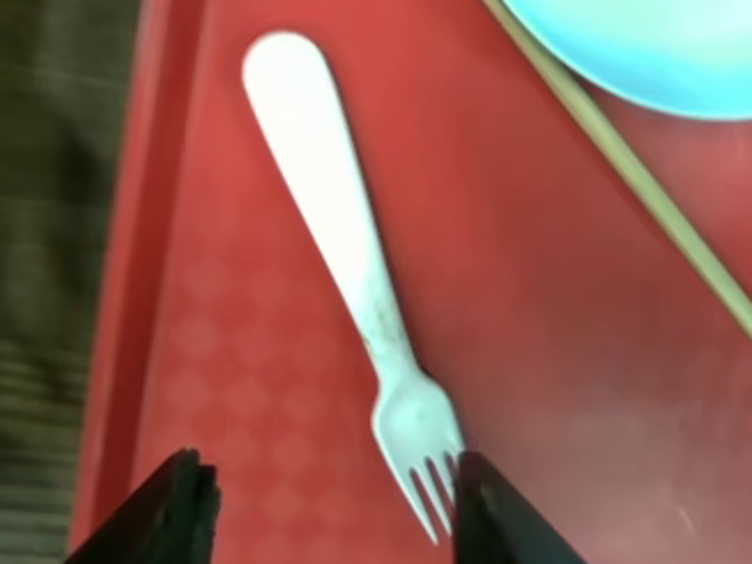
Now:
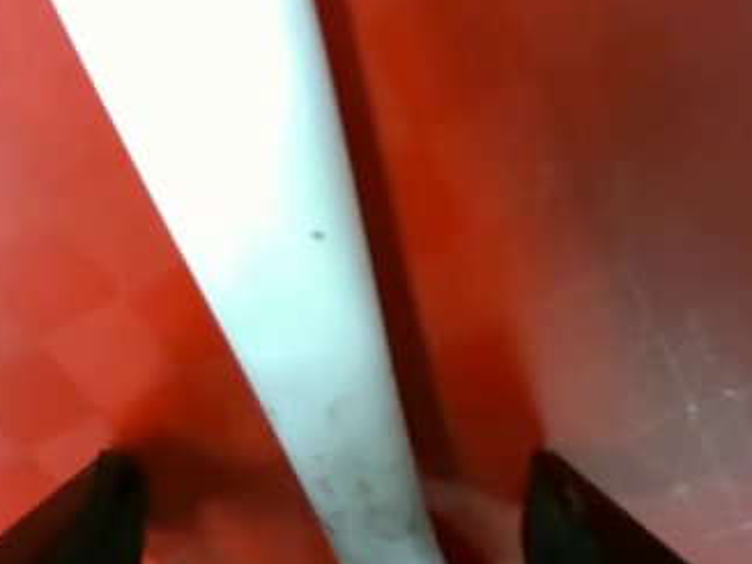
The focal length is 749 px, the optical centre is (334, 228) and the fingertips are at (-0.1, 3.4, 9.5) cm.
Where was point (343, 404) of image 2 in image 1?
[372, 280]
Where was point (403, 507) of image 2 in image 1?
[396, 326]
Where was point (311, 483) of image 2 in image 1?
[357, 315]
